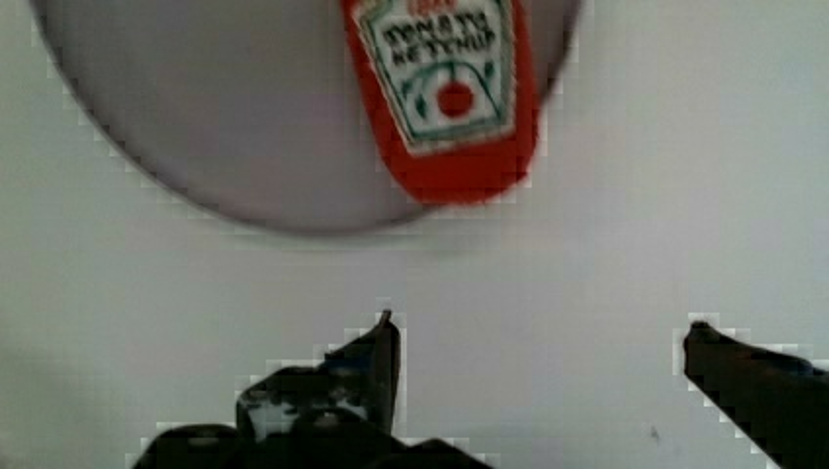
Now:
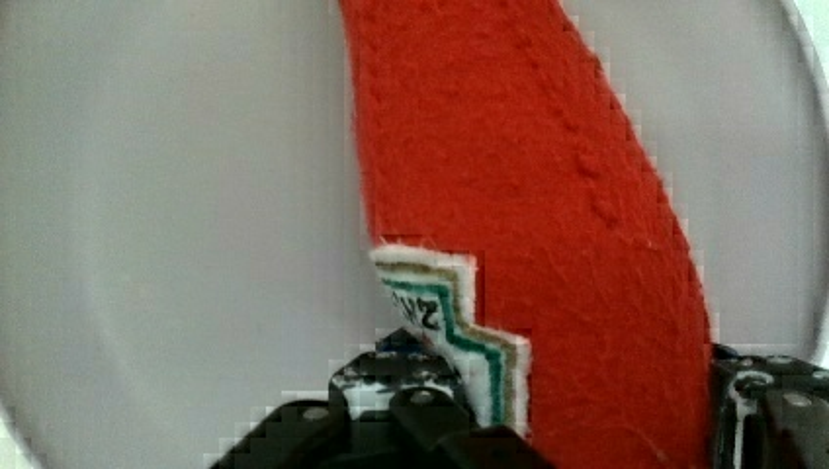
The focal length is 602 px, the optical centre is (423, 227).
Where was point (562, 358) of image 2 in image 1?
out of view
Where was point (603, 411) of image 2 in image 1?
out of view
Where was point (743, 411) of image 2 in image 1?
on the gripper
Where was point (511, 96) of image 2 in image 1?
out of view
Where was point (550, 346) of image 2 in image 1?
out of view
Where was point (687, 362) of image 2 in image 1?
moved
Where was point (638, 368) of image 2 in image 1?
out of view
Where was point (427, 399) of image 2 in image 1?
on the gripper
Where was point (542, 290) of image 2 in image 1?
out of view
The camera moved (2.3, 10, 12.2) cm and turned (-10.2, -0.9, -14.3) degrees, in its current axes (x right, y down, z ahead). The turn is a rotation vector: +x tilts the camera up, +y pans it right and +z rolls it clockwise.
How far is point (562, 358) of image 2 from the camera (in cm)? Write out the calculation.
Same point in image 1: out of view, so can't triangulate
Depth: about 12.8 cm
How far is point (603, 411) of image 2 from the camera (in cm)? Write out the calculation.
Same point in image 1: out of view, so can't triangulate
Depth: about 12.7 cm
